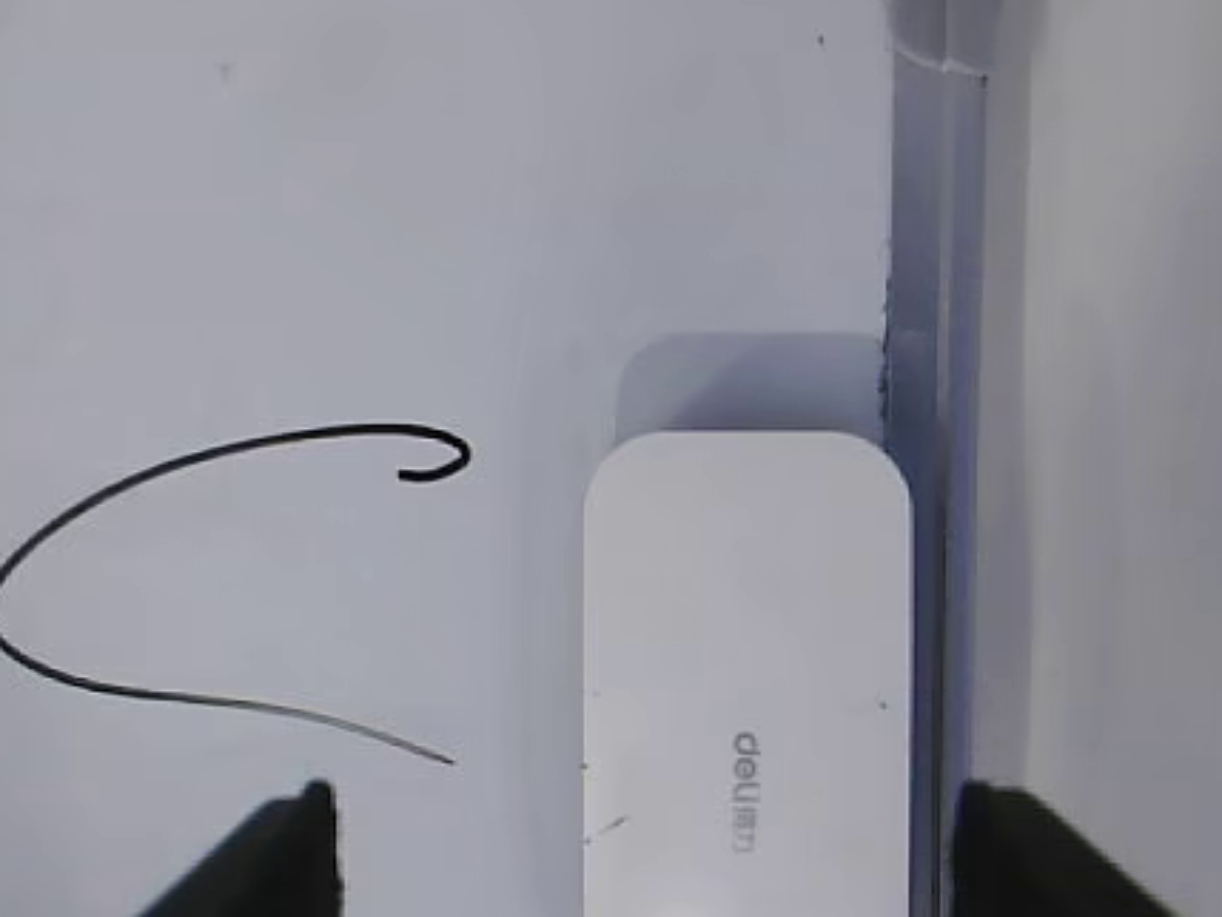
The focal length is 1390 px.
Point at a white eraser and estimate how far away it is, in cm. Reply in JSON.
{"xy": [744, 556], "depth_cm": 25.9}
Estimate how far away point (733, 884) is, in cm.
26.3
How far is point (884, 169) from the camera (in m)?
0.279
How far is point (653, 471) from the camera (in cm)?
26.2
